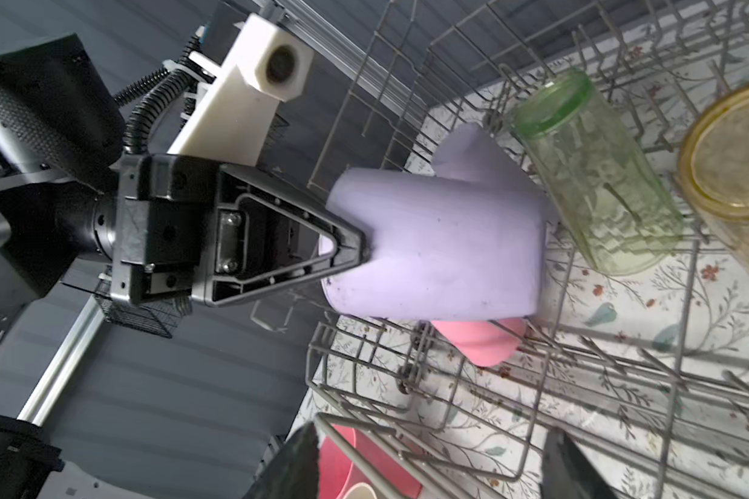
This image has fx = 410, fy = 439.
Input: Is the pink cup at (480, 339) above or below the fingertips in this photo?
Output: In the photo, the pink cup at (480, 339) is above the fingertips.
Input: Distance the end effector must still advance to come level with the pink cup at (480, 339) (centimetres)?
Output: Around 22.6 centimetres forward.
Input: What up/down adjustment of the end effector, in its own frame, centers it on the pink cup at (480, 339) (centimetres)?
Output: Go 17.2 centimetres down.
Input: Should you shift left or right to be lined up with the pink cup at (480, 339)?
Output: My answer: right.
